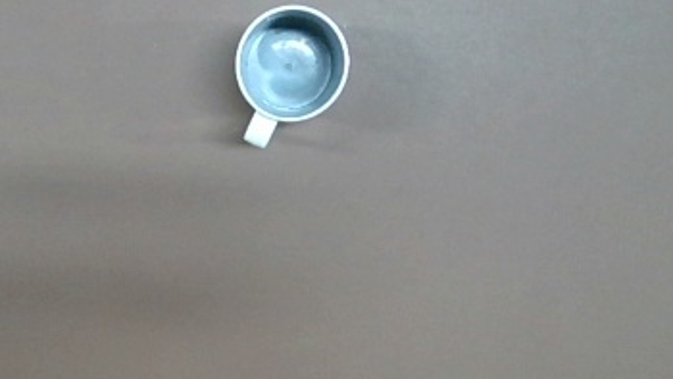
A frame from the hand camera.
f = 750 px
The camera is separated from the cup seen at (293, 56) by 61.8 cm.
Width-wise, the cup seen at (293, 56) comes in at 9.0 cm.
